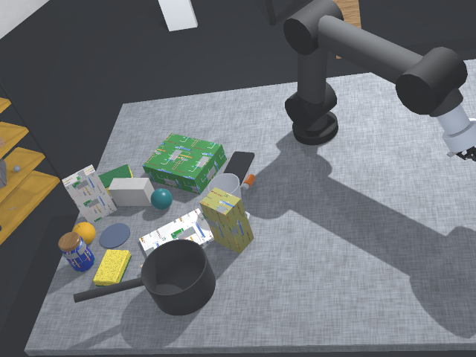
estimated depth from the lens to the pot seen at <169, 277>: 1.5 m
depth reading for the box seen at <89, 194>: 1.7 m
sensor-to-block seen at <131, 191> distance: 1.7 m
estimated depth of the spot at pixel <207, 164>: 1.7 m
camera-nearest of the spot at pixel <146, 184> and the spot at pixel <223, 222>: the spot at pixel <223, 222>
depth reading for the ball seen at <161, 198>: 1.7 m
